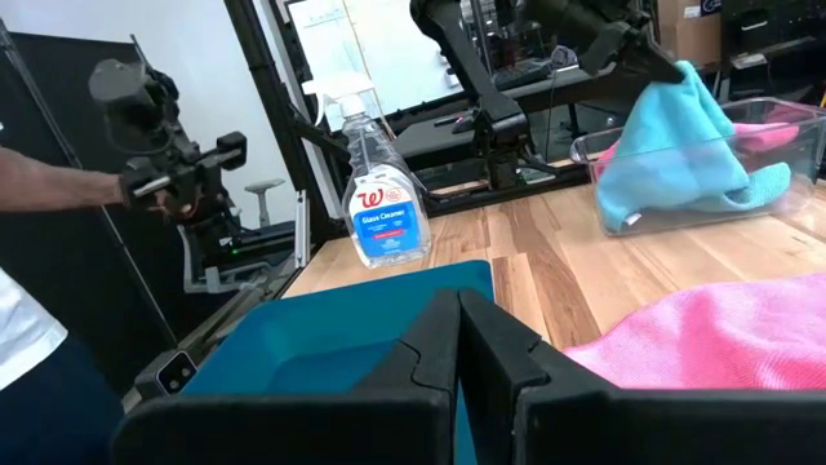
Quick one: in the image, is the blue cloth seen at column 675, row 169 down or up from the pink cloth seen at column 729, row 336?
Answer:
up
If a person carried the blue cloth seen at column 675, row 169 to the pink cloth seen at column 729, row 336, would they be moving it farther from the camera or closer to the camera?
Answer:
closer
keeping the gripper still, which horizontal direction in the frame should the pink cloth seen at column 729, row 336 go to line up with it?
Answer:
left
